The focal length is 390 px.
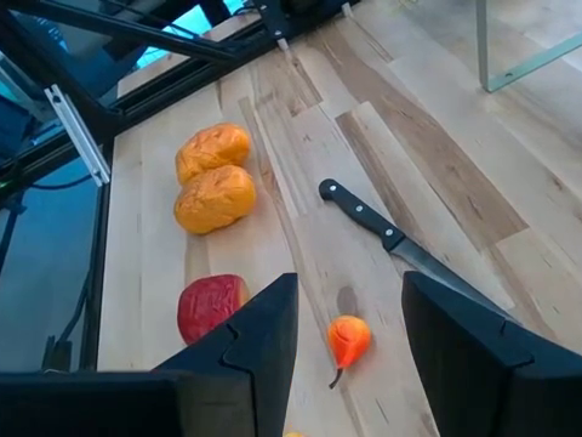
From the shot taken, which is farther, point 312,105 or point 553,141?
point 312,105

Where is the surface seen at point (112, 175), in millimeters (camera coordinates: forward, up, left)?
(587, 62, 258)

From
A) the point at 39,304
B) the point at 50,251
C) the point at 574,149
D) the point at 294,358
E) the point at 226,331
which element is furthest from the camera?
the point at 50,251

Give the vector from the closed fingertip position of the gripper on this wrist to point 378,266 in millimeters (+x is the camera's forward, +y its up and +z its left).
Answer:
(216, -21, -55)

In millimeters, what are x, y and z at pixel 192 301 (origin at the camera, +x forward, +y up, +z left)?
(316, -66, 77)

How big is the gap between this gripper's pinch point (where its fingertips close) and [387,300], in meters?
0.209

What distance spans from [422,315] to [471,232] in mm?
248

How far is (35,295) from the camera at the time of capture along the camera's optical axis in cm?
189.8

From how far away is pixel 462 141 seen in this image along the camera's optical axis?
361mm

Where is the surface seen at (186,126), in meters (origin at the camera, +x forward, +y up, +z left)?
(0.579, 0.132, 0.150)

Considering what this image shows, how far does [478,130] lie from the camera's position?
36.0 centimetres

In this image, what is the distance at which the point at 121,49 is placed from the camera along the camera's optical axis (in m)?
0.825

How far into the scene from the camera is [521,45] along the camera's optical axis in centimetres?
39.8

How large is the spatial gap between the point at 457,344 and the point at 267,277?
0.301m

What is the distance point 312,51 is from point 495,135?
0.308 meters

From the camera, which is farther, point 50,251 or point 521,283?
point 50,251

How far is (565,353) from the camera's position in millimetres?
59

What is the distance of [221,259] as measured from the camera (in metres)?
0.403

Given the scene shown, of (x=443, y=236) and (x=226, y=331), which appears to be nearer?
(x=226, y=331)

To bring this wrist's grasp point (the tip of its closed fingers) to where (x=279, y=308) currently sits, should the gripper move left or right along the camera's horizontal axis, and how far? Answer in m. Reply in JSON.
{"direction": "left", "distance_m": 0.021}

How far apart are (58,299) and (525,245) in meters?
1.970

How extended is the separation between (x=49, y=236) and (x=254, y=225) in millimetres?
2140

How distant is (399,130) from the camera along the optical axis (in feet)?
1.318

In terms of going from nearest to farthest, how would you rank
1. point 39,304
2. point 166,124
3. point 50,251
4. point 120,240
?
point 120,240
point 166,124
point 39,304
point 50,251

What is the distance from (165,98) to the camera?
632mm

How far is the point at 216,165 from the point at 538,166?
314 mm

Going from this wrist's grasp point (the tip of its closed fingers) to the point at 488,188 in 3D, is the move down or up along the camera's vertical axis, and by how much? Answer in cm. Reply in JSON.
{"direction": "up", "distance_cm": 4.4}
